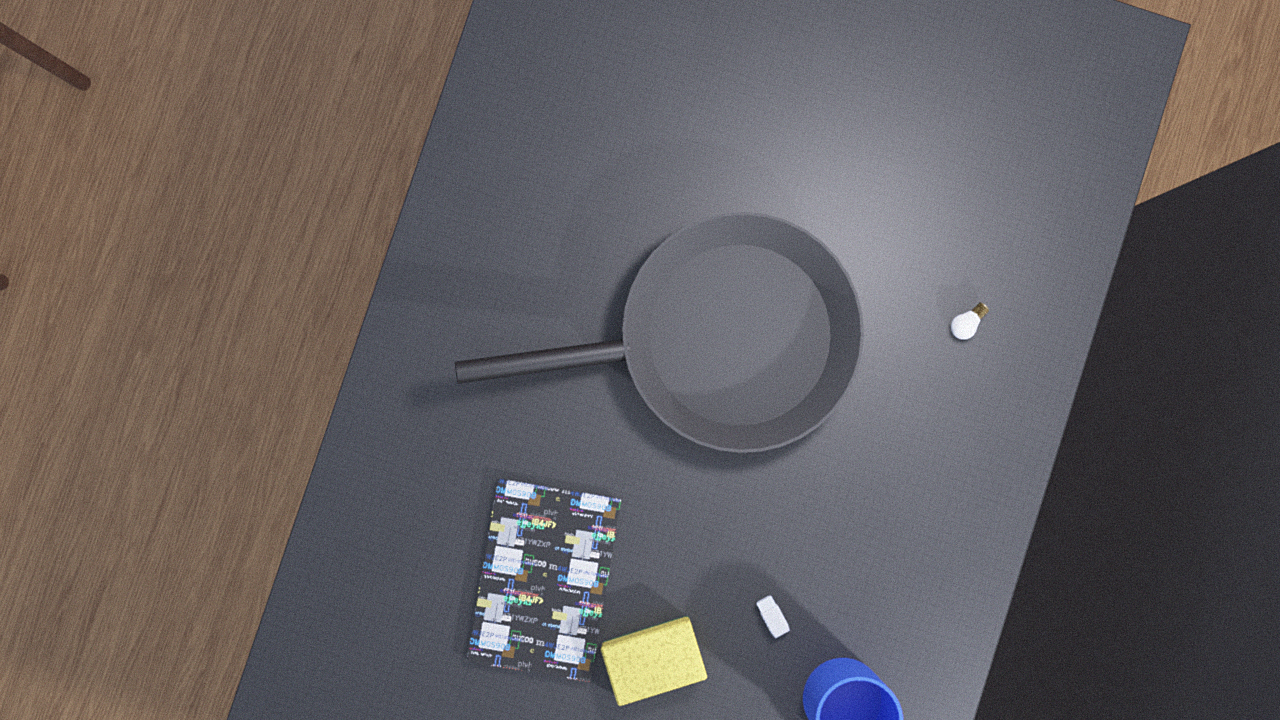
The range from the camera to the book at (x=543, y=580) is 1.3 metres.
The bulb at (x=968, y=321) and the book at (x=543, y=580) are 0.5 metres apart.
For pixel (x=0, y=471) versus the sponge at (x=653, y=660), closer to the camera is the sponge at (x=653, y=660).
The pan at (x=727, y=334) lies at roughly 1.3 metres from the camera.
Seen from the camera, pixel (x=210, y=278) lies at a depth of 2.2 metres.
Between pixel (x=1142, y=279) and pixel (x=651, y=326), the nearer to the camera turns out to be pixel (x=651, y=326).
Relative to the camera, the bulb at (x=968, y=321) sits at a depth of 1.3 metres.
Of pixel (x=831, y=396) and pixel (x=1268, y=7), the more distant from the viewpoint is pixel (x=1268, y=7).
